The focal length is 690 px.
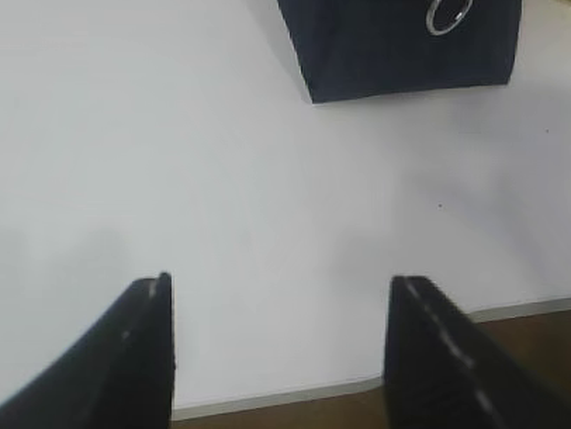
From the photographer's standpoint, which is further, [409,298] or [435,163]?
[435,163]

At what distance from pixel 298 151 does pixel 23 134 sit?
142mm

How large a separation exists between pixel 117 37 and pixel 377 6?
0.15 m

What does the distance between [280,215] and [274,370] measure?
75mm

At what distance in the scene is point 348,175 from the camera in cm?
35.6

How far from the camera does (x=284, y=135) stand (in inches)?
14.34

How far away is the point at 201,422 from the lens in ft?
0.97

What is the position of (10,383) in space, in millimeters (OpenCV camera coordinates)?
(-114, 69, 294)

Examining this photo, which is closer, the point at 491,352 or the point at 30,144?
the point at 491,352

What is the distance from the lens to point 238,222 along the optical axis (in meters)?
0.34

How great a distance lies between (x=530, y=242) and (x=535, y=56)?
0.407 feet

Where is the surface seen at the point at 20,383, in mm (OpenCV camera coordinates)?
(-110, 69, 295)

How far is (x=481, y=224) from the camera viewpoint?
350 millimetres

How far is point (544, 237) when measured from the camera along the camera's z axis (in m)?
0.35

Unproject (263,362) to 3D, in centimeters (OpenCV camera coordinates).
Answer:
(-1.0, 6.3, 30.7)

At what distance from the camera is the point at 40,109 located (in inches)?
14.12

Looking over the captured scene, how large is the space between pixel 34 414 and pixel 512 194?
31.4 cm

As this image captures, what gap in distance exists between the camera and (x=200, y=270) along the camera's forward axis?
0.32 m

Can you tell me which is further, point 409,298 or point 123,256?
point 123,256

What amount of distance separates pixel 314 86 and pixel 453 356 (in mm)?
285

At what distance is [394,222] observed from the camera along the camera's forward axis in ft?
1.14
